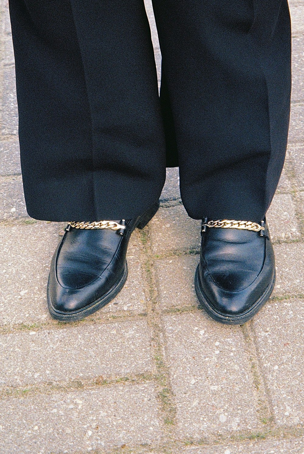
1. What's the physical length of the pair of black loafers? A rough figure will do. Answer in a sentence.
The length of the pair of black loafers is about 29cm.
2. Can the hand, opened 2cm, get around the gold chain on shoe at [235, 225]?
yes
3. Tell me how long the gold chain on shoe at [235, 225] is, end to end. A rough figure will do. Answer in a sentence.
The true length of the gold chain on shoe at [235, 225], not its pixel size, is 8cm.
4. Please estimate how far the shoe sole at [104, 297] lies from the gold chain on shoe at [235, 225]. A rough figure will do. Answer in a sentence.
The distance separating the shoe sole at [104, 297] and the gold chain on shoe at [235, 225] is roughly 20cm.
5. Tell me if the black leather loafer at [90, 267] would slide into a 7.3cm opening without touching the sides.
no
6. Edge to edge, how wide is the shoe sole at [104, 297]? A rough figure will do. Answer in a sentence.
Measured across, the shoe sole at [104, 297] comes to 9cm.
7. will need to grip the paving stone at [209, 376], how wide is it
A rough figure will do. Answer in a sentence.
For the paving stone at [209, 376], the width is 10cm.
